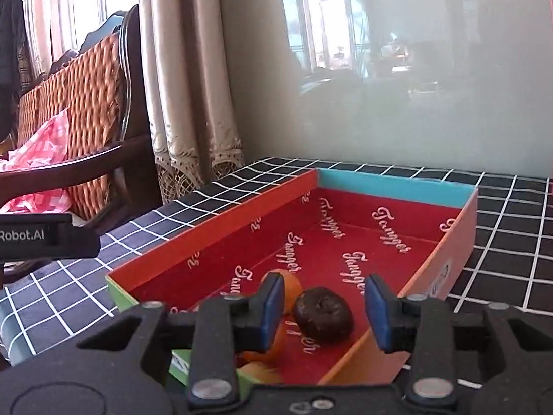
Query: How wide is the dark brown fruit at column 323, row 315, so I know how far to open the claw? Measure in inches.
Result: Maybe 1.3 in.
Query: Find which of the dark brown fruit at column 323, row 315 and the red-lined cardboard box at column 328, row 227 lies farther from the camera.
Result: I'd go with the red-lined cardboard box.
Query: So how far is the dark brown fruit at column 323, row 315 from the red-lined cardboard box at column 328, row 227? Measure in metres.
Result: I get 0.170 m.
